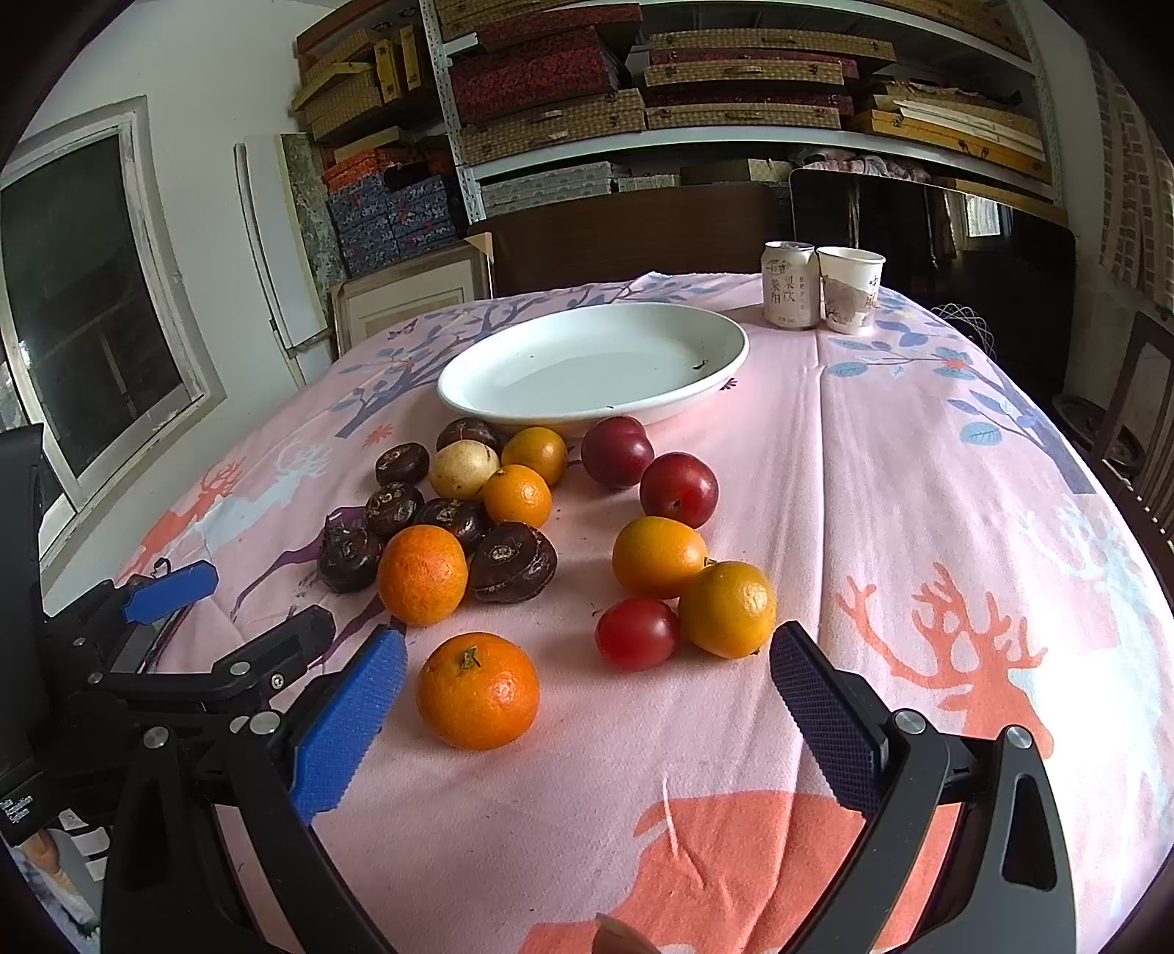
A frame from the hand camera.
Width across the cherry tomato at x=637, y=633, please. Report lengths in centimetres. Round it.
3 centimetres.
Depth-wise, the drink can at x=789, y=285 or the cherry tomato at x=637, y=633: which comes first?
The cherry tomato.
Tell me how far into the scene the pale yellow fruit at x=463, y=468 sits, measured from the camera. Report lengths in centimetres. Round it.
25 centimetres.
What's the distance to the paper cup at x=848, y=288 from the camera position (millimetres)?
353 millimetres.
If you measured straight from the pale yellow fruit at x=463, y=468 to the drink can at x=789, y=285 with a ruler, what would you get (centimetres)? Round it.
37 centimetres.
